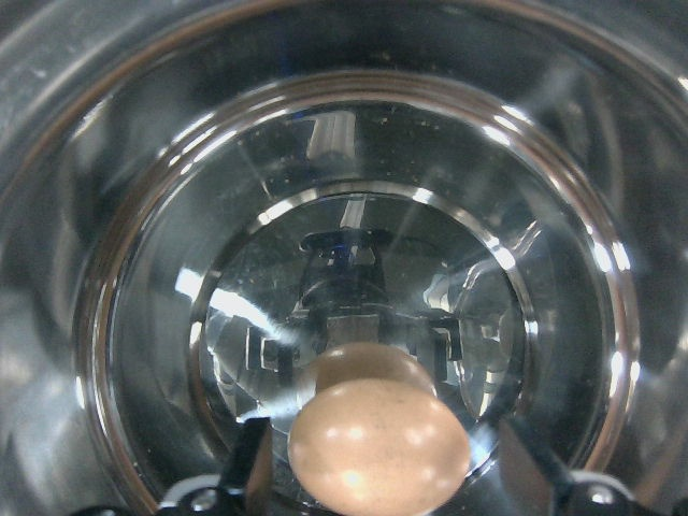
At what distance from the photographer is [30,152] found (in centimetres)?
11.5

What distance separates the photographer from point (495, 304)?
0.633ft

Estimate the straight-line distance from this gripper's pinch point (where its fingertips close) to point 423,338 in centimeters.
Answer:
4.5

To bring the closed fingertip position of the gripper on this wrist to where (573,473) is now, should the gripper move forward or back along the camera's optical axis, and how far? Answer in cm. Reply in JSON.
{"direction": "back", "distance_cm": 4.5}

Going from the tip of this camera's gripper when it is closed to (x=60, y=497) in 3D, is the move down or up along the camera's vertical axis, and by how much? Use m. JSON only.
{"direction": "down", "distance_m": 0.027}

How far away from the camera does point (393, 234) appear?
0.193 m

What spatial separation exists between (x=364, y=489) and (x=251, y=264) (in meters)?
0.095

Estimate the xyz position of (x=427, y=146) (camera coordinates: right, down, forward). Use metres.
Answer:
(0.027, -0.038, 0.170)

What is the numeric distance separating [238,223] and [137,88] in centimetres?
6.5

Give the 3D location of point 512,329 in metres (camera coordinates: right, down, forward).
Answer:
(0.063, 0.028, 0.190)

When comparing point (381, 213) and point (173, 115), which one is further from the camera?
point (381, 213)

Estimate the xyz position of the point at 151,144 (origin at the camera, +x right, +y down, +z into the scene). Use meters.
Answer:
(-0.059, -0.033, 0.147)

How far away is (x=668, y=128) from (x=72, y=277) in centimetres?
17.7

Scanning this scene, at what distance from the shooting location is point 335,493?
0.131 meters

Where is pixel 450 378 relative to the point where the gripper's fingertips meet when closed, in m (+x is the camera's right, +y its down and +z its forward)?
(0.027, -0.013, 0.027)

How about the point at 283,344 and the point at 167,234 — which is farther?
the point at 283,344

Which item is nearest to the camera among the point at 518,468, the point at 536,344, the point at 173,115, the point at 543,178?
the point at 518,468

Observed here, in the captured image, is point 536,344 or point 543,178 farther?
point 536,344

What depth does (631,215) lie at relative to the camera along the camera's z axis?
0.504 feet

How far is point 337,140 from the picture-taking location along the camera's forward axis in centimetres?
16.7

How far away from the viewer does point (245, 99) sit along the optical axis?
0.149m

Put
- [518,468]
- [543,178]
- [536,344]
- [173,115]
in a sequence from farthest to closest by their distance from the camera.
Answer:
[536,344], [543,178], [173,115], [518,468]

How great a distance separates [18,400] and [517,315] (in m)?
0.178

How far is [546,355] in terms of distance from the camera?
18.4 centimetres

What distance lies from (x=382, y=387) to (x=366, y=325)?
0.047 m

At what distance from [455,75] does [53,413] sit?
17.3cm

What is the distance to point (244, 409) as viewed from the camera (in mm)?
189
